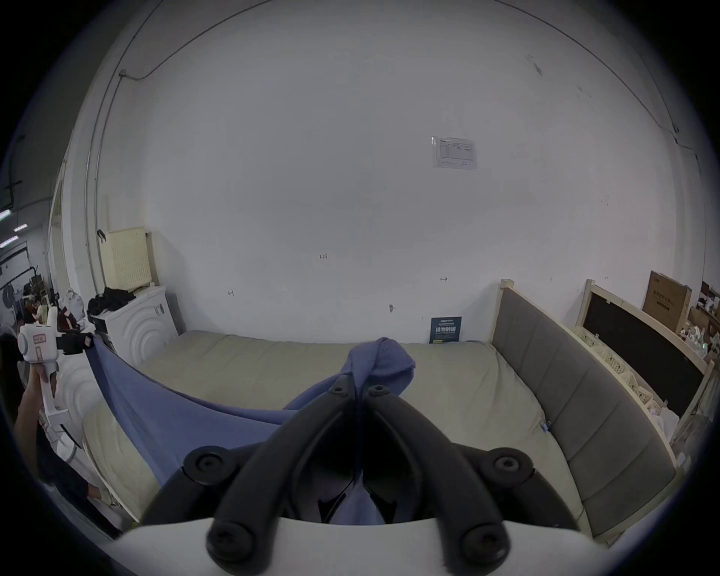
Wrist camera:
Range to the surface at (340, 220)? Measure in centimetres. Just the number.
99.6
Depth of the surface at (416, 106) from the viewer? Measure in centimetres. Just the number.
76.7
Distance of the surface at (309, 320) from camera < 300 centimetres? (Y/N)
Y.
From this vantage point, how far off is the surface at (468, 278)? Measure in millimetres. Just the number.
1021
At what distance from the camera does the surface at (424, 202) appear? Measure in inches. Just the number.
36.5
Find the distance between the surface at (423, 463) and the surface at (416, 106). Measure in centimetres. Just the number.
121.0
